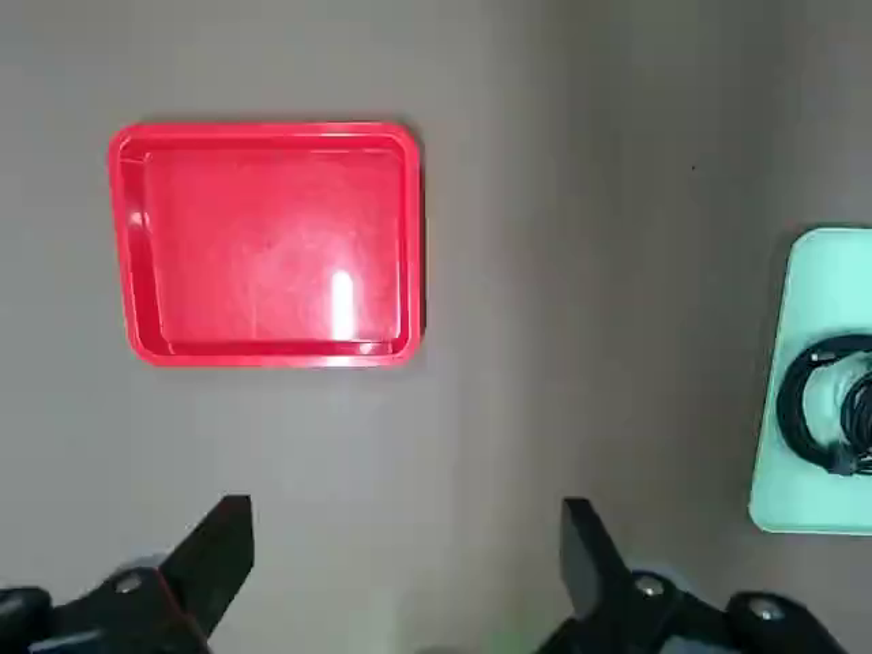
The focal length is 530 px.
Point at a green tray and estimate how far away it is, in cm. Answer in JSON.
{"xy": [797, 497], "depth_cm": 66.9}
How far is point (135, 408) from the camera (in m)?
0.647
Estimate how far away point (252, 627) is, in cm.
70.6
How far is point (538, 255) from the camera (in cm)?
61.1
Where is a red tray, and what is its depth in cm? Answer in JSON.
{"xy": [270, 237], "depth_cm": 60.7}
